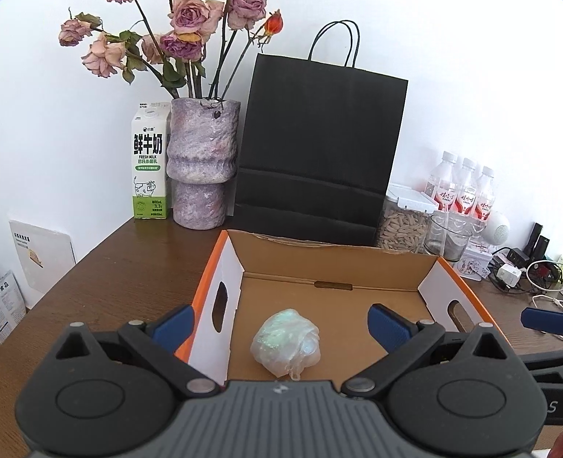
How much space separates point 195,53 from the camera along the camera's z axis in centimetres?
31.7

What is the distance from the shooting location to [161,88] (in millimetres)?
496

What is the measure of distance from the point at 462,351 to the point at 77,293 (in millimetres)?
405

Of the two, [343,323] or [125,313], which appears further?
[343,323]

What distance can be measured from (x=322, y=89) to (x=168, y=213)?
1.250ft

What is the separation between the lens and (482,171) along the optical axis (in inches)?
19.40

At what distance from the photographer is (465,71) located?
1.387ft

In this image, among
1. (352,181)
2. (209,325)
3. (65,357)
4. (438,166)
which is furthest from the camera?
(438,166)

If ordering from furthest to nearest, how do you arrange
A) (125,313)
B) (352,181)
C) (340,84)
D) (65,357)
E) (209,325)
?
(352,181), (340,84), (125,313), (209,325), (65,357)

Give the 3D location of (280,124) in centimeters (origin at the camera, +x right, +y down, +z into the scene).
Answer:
(-0.1, -16.8, 42.0)

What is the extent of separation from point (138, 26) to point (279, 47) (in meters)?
0.342

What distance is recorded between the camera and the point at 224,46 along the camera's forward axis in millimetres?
336

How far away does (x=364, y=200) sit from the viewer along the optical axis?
0.449 metres

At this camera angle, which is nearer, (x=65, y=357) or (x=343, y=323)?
(x=65, y=357)

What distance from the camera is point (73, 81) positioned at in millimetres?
480

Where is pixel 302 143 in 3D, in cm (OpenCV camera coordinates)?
(3.5, -13.8, 42.8)

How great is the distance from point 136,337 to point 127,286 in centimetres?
29.7

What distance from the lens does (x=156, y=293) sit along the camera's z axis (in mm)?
324

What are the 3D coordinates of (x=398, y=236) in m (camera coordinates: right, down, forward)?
(0.219, 0.012, 0.477)

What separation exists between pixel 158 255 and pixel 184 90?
0.313 meters

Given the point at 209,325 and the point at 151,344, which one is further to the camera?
the point at 209,325

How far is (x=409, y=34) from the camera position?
1.349 ft

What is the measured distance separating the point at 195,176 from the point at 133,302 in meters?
0.234
